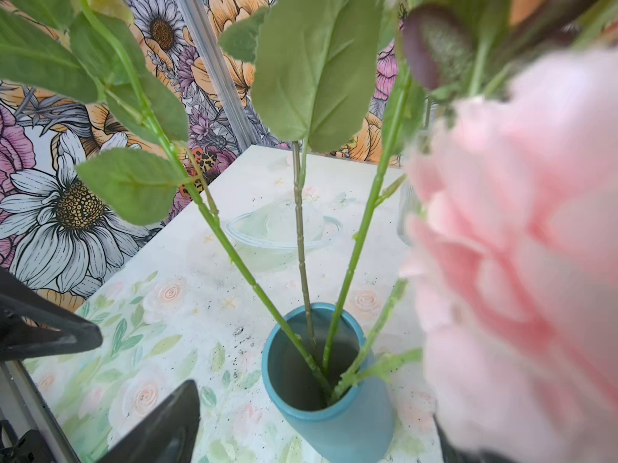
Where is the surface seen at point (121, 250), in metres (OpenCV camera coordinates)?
(-0.451, 0.044, 0.638)

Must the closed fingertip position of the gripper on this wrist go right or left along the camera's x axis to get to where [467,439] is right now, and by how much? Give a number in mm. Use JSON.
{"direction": "right", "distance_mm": 34}

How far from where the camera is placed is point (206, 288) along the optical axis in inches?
19.91

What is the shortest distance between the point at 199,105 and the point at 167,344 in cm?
56.3

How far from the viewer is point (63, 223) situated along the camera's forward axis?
1.774 feet

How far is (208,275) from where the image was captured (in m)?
0.526

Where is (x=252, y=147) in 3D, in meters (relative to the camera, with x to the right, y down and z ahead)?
(-0.172, -0.238, 0.811)

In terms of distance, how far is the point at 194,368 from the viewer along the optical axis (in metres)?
0.409

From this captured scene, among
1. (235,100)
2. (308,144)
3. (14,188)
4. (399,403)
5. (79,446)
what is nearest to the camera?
(308,144)

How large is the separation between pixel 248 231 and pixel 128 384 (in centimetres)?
32.0

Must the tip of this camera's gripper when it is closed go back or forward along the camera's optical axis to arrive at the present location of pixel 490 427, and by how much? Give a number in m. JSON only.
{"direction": "back", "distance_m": 0.039}

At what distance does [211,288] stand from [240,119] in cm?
51.6

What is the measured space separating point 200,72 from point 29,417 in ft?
2.403

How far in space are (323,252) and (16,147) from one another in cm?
55.9

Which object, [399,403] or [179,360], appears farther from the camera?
[179,360]

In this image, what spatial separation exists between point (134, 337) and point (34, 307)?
38.6 centimetres

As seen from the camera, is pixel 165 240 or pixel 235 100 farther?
pixel 235 100

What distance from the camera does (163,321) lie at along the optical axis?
479mm

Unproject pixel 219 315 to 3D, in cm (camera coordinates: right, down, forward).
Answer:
(-15.7, 14.0, 46.0)

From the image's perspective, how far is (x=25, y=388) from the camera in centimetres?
45.3

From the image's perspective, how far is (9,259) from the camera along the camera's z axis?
490 millimetres

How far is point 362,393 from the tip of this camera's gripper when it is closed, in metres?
0.090

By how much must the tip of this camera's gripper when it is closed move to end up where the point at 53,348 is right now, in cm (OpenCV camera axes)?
(-15.9, 1.2, 6.7)

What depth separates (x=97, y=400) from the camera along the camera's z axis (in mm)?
411

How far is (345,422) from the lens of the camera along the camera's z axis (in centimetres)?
16.5

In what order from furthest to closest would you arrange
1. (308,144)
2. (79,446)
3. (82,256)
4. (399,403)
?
(82,256) → (79,446) → (399,403) → (308,144)

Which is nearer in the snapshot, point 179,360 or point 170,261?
point 179,360
